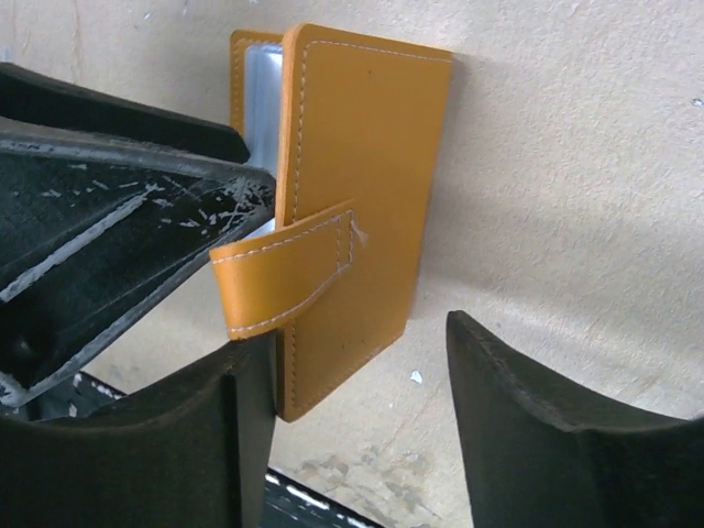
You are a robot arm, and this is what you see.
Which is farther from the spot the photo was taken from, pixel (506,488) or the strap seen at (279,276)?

the strap seen at (279,276)

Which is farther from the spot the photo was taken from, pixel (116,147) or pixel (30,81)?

pixel (30,81)

